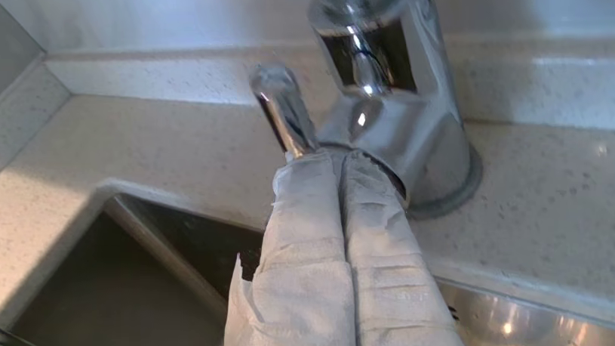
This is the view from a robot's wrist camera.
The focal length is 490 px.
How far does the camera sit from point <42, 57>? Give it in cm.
Approximately 49.8 cm
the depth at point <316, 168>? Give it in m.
Approximately 0.119 m
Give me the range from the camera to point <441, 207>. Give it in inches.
Approximately 9.7 in
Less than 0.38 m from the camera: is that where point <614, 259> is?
Yes
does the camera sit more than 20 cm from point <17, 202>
Yes
